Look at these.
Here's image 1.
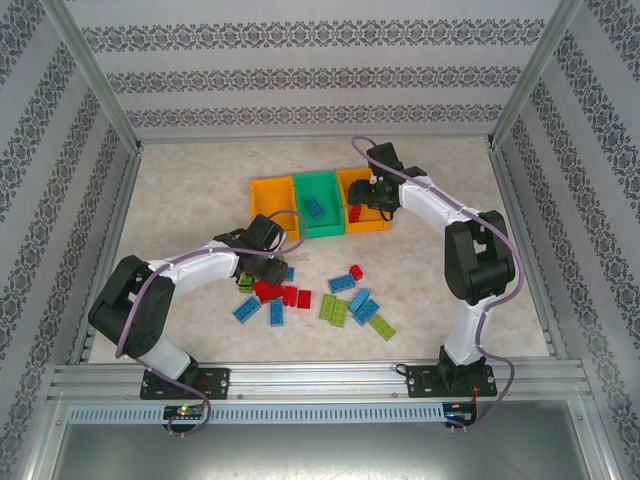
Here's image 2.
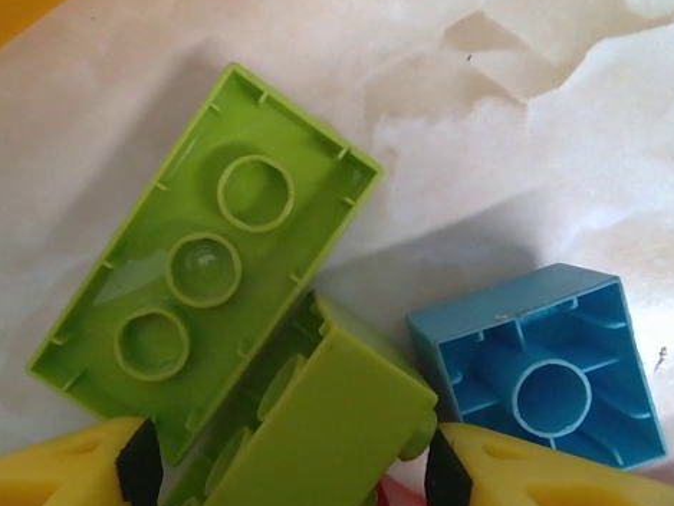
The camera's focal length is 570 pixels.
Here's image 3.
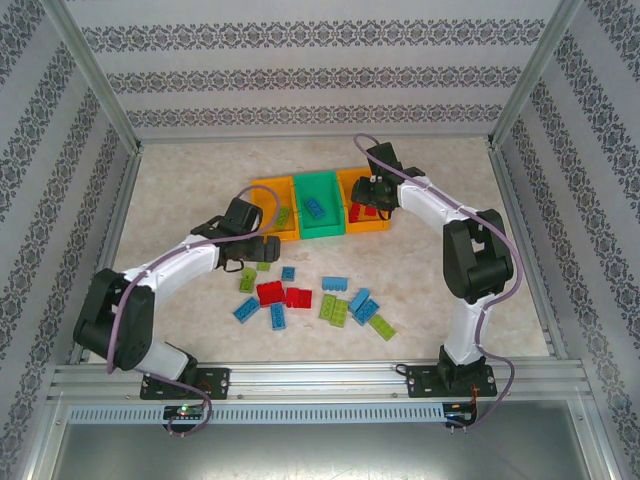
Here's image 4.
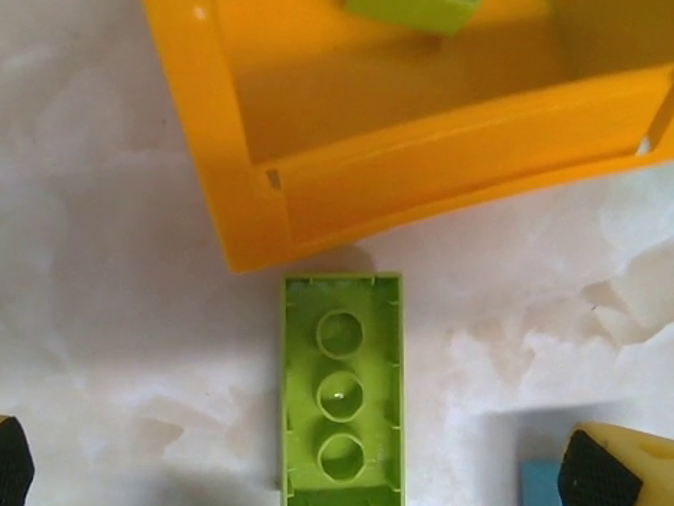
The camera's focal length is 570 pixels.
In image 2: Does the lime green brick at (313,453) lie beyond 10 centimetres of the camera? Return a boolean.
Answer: false
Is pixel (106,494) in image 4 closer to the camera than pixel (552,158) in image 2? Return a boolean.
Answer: false
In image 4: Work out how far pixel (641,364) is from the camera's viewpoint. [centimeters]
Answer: 17.6 centimetres
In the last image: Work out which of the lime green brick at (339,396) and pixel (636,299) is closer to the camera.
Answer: the lime green brick at (339,396)
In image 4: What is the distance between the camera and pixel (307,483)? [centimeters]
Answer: 15.0 centimetres
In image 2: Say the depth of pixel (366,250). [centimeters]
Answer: 11.2 centimetres
